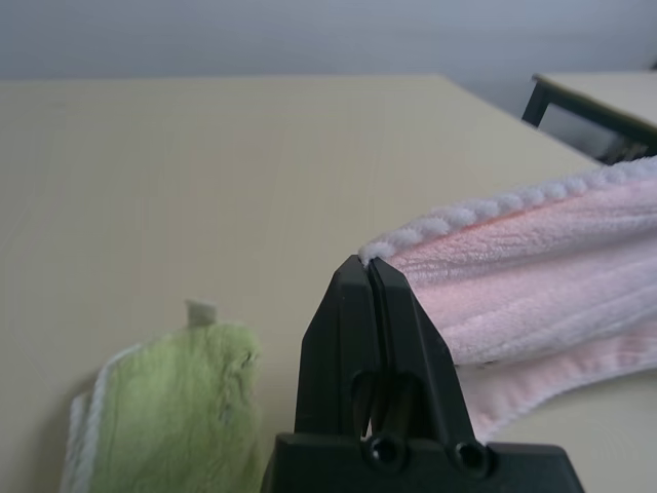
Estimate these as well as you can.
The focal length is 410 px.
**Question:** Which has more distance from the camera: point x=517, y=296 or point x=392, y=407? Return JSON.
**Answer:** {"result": "point x=517, y=296"}

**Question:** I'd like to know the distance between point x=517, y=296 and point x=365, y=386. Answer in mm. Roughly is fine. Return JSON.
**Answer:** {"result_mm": 119}

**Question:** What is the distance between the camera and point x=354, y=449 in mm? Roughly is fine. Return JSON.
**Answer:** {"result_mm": 61}

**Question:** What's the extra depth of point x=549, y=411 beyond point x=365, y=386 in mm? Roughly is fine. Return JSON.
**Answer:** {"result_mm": 177}

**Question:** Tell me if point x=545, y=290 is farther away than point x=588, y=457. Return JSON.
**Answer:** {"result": false}

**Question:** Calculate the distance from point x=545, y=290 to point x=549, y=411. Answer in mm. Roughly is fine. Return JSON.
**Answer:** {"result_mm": 128}

